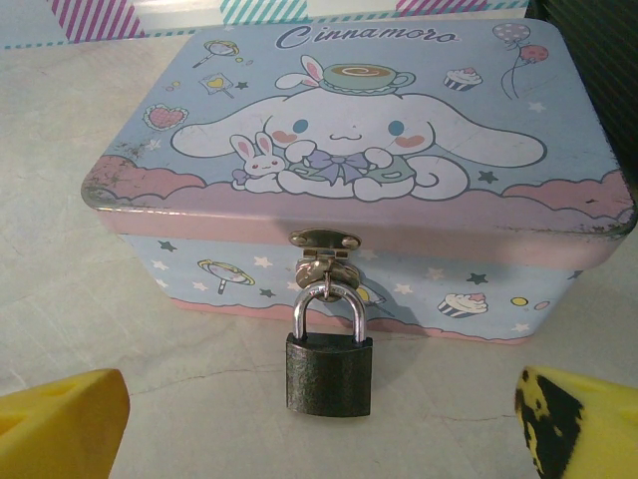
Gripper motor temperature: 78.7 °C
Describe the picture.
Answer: A pale blue and pink tin box decorated with a white long-eared cartoon character sits on a light surface, fastened with a dark padlock, with yellow gripper fingers at the lower edges.
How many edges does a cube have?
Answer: A cube has 12 edges.
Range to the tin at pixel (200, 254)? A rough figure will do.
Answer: 14 cm
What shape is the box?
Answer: The box is rectangular with rounded corners.
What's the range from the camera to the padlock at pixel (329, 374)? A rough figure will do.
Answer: 14 cm
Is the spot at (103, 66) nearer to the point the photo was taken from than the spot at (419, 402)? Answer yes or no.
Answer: No
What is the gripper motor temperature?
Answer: The gripper motor temperature is 78.7 °C.
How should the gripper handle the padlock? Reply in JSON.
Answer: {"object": "padlock", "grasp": "close the fingers on the two sides of the body", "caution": "do not pull hard, as it is attached to the box's latch"}
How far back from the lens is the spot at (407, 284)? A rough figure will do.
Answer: 14 cm
